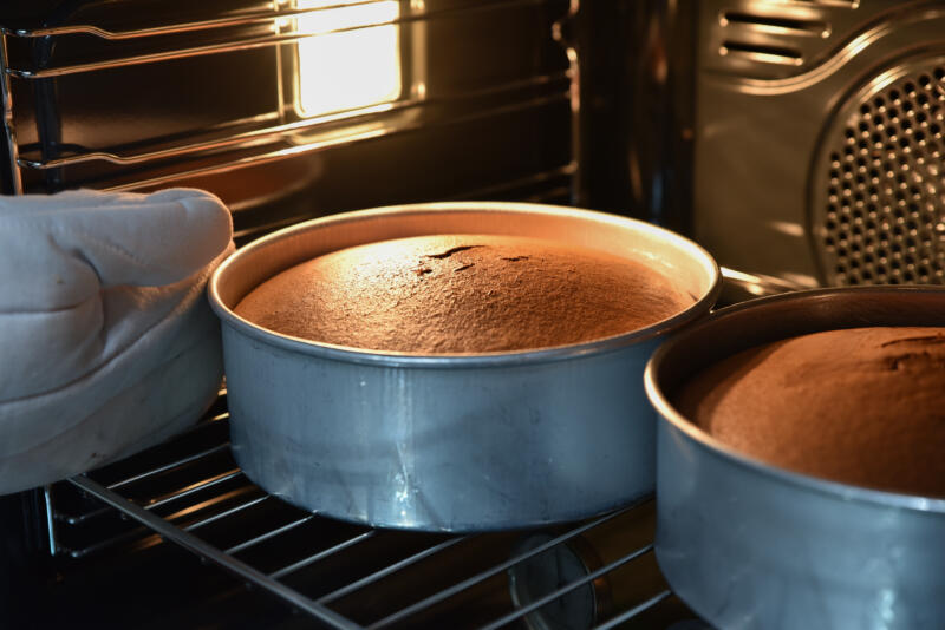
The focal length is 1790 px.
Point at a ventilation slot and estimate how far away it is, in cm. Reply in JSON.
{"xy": [776, 24], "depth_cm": 91.9}
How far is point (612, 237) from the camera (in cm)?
87.0
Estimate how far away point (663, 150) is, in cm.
99.7
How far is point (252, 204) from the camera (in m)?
0.878
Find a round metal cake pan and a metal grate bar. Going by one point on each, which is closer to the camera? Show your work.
Round metal cake pan: pixel (450, 400), depth ~ 70.7 cm
Metal grate bar: pixel (281, 129), depth ~ 87.6 cm
Compare the depths: 70.7 < 87.6
Answer: round metal cake pan
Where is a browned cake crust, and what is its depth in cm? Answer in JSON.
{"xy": [462, 295], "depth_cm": 77.3}
